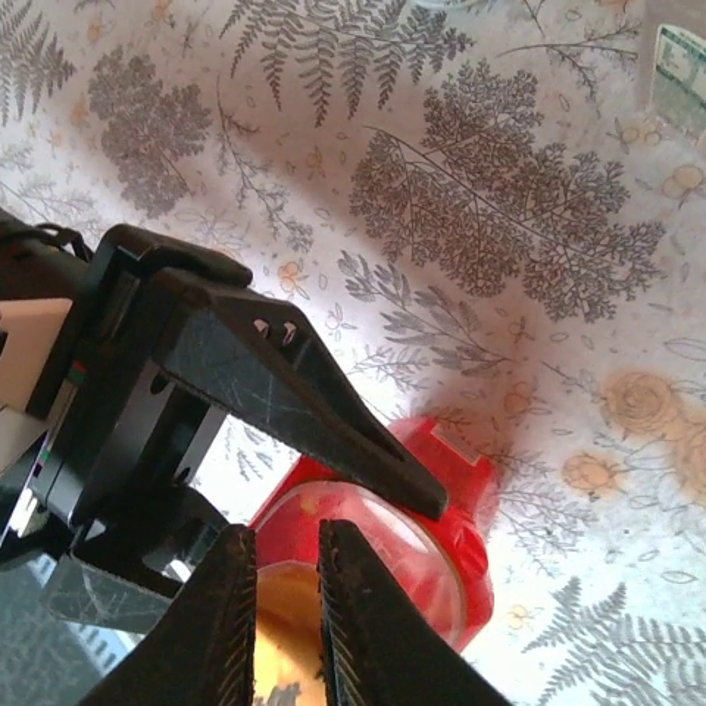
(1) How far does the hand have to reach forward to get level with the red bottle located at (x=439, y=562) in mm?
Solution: 24
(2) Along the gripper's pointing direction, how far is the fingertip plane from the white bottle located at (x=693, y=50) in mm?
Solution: 128
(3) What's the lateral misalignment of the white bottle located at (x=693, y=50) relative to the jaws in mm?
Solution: 125 right
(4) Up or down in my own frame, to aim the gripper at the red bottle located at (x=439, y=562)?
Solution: down
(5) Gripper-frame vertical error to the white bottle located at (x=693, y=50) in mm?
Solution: 78 up
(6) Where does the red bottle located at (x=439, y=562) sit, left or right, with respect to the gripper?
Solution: right
